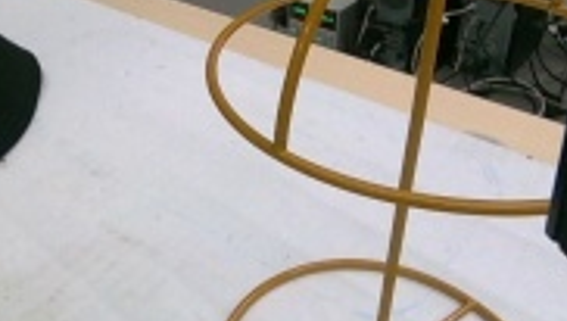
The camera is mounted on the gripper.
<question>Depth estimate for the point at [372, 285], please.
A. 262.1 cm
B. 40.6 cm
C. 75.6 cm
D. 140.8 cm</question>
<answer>B</answer>
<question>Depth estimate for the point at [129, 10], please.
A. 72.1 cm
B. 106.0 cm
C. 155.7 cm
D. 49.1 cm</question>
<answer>A</answer>
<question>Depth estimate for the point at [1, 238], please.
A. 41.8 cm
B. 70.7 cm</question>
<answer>A</answer>
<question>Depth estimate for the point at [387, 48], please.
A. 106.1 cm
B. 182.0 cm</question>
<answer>B</answer>
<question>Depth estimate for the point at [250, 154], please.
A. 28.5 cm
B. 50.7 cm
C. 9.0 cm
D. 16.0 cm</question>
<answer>B</answer>
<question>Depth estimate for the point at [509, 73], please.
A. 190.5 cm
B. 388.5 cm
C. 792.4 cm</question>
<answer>A</answer>
